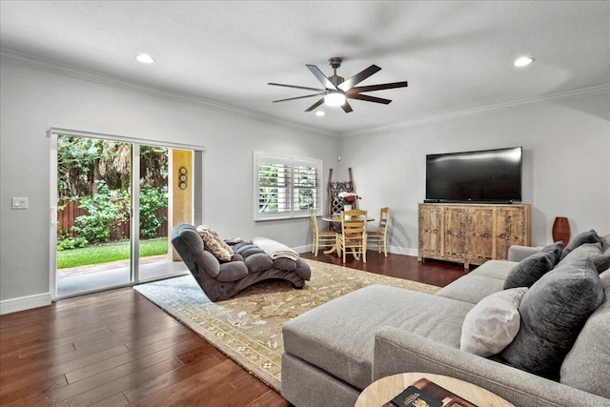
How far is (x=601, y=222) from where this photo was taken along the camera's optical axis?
4254 millimetres

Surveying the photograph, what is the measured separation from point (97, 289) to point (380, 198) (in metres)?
5.34

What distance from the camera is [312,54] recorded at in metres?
3.25

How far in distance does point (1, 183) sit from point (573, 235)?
7.35 meters

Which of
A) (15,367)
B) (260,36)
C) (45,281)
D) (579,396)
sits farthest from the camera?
(45,281)

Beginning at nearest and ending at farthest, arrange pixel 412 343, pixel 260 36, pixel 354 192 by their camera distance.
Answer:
pixel 412 343 < pixel 260 36 < pixel 354 192

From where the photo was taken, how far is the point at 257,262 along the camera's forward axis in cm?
359

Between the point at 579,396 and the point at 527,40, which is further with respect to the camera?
the point at 527,40

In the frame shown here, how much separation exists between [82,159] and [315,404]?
4.54 meters

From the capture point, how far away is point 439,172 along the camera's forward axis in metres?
5.65

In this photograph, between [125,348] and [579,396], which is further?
[125,348]

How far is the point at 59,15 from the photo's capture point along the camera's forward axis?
2.55 m

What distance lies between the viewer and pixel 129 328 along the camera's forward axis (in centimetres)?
278

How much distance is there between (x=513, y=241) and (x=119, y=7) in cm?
563

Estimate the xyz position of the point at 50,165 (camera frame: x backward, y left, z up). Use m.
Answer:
(-3.46, 2.94, 0.44)

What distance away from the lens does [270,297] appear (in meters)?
3.49

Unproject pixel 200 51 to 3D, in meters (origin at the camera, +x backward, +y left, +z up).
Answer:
(-3.20, 1.11, 1.62)

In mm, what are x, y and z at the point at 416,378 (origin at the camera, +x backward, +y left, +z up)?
(-996, -369, -583)

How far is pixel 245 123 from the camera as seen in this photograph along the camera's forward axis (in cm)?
541

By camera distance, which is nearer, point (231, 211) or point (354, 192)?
point (231, 211)

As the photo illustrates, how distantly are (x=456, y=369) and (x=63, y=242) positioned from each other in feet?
18.1

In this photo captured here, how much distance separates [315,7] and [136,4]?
143 cm

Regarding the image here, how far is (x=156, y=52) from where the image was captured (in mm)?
3223
